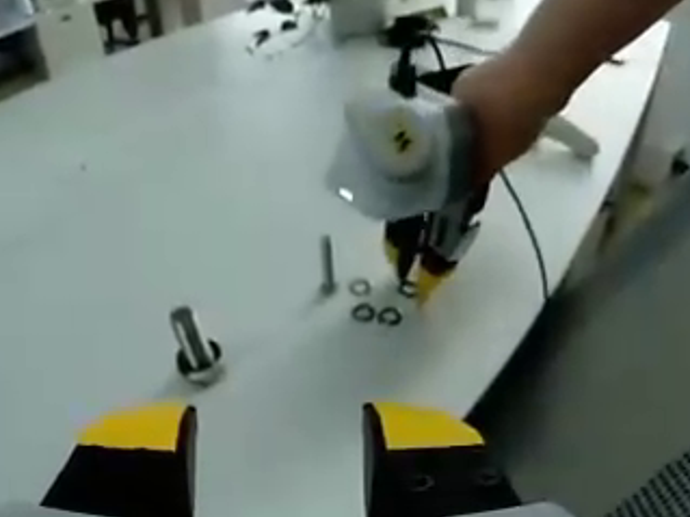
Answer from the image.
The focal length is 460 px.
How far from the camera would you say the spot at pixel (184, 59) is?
92.9 centimeters
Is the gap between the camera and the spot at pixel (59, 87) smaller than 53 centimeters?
no
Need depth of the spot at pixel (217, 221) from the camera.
48.1 centimeters
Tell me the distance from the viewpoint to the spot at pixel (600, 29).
21.2 centimeters
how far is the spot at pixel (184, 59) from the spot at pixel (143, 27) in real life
349.4 centimeters
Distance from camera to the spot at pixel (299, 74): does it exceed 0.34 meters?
yes
